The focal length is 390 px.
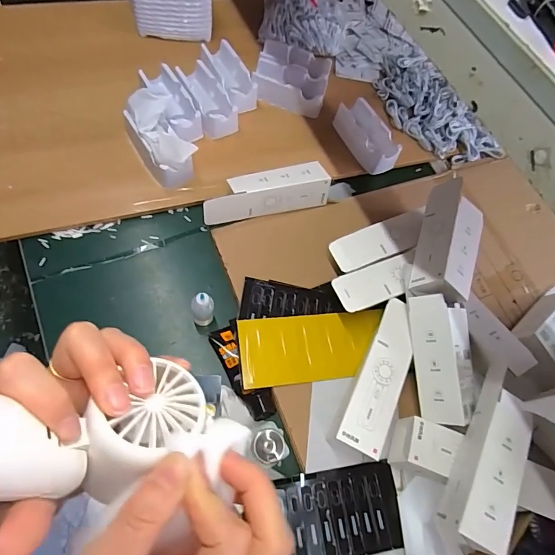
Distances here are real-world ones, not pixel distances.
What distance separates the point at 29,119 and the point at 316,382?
0.711 metres

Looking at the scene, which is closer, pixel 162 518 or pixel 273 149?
pixel 162 518

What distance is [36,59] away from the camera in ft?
2.637

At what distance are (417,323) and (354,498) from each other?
0.875 ft

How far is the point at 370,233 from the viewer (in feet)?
2.290

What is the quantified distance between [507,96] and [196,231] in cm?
54.1

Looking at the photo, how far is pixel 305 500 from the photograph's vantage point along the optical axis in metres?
0.550

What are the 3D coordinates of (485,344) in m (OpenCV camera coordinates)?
(0.324, 0.104, 0.614)

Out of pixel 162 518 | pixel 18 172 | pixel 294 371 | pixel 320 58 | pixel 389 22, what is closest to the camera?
pixel 162 518

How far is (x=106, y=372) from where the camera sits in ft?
0.584

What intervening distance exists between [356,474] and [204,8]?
94.5 centimetres

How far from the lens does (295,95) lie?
2.802ft

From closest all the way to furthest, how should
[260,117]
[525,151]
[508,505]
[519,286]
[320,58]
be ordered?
[525,151] < [508,505] < [519,286] < [260,117] < [320,58]

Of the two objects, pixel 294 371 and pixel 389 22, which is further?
pixel 389 22

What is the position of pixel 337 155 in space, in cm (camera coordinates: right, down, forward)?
(13.1, -26.6, 85.9)

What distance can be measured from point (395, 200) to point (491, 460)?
511mm

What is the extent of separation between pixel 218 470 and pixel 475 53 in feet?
1.112

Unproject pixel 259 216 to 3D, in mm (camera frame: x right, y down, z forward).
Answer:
(-33, -115, 737)

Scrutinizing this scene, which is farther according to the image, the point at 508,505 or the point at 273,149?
the point at 273,149

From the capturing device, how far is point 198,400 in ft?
0.657

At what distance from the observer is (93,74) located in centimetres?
78.7

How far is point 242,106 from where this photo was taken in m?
0.857

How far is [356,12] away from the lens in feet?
3.477
